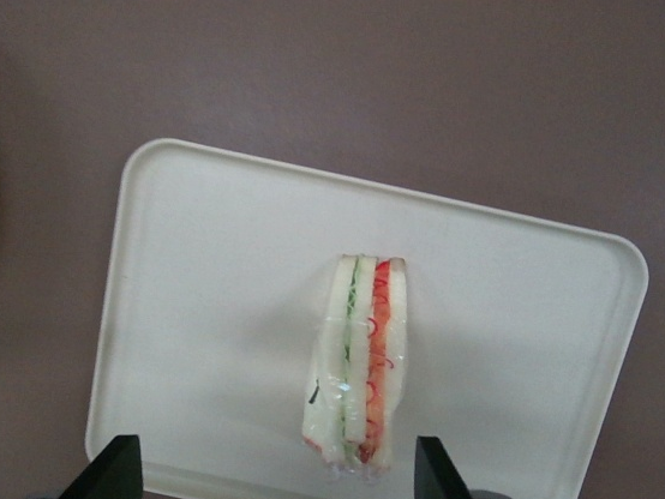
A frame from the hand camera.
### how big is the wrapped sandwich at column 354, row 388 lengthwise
About 14.4 cm.

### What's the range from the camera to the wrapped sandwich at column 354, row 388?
About 28.9 cm.

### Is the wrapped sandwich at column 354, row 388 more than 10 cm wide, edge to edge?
No.

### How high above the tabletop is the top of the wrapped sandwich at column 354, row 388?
About 6.6 cm.

